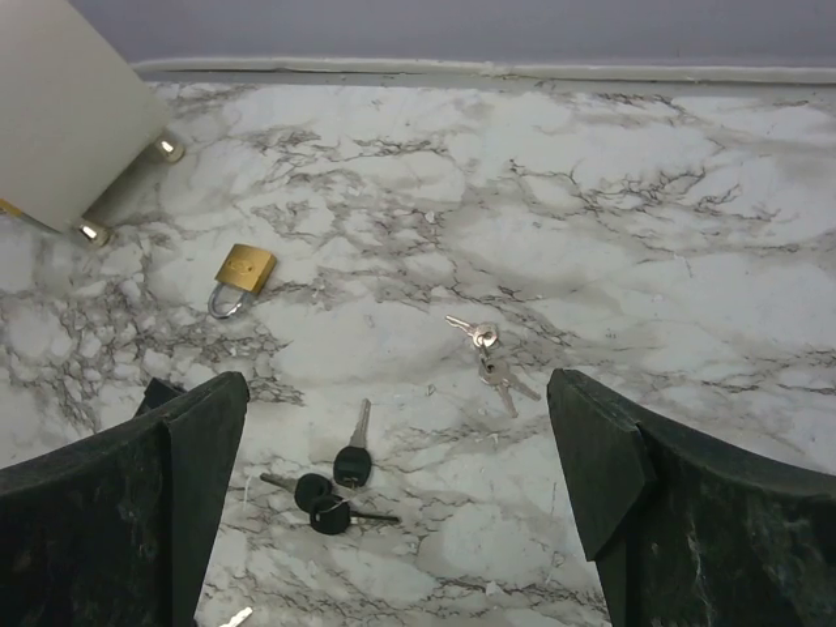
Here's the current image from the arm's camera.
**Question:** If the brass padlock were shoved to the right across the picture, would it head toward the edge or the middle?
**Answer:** the middle

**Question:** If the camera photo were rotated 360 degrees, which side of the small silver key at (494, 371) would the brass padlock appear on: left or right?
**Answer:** left

